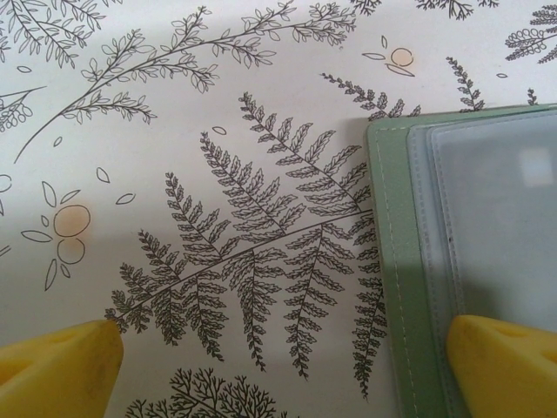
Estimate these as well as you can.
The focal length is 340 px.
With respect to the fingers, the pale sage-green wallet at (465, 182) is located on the right.
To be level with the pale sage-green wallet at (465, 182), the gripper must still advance 2.4 centimeters.
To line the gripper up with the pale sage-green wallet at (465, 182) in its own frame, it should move 5.2 centimeters to the right and 3.6 centimeters up.
